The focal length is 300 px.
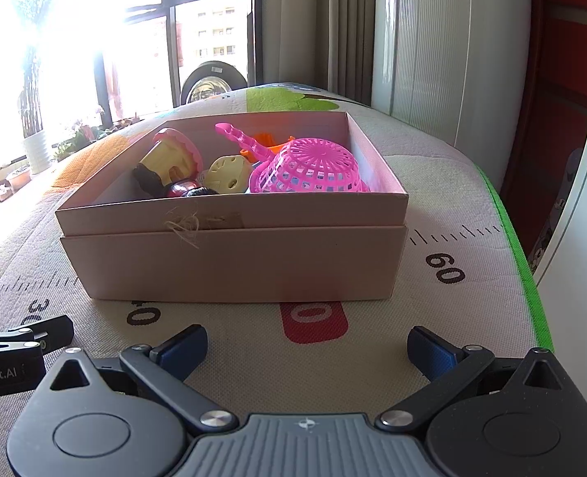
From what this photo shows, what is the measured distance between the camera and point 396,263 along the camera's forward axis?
0.15 metres

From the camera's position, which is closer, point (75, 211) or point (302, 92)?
point (75, 211)

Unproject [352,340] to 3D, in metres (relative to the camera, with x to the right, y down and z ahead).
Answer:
(0.030, 0.052, 0.149)

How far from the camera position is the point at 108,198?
0.632 ft

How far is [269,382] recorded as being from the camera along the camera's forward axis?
0.428 feet

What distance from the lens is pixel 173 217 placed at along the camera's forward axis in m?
0.14

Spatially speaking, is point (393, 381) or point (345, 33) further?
point (345, 33)

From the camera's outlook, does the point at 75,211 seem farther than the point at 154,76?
No

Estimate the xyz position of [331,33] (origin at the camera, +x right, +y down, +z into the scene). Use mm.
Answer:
(82, -485, 601)

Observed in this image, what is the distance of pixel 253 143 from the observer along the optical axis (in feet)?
0.76

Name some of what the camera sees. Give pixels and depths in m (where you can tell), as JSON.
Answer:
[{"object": "pink mesh strainer", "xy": [315, 168]}, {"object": "pale pink cardboard box", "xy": [237, 262], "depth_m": 0.152}]

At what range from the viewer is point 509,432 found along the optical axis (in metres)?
0.04

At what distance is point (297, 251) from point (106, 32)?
2.88 meters

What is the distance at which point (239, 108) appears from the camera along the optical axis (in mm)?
484

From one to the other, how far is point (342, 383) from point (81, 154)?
513 mm

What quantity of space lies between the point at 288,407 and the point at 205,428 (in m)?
0.08

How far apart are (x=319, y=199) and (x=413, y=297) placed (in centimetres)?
8.8

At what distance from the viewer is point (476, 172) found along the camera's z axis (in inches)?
12.70
